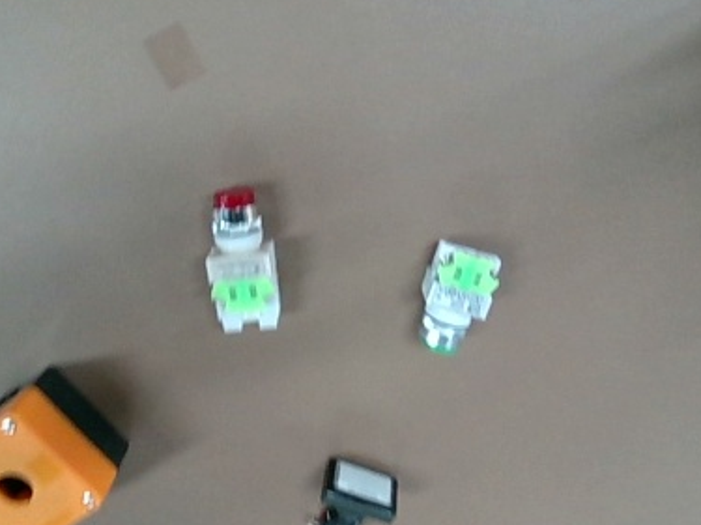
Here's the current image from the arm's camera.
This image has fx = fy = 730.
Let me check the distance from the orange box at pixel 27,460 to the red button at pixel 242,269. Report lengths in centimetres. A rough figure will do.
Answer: 17 cm
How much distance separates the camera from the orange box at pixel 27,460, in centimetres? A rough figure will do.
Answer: 41 cm
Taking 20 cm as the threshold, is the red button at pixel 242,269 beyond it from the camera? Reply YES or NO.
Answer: YES
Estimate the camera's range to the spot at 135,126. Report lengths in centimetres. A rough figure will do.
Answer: 41 cm
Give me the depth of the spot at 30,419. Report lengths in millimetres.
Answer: 414 mm
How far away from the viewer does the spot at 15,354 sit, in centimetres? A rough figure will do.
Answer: 46 cm
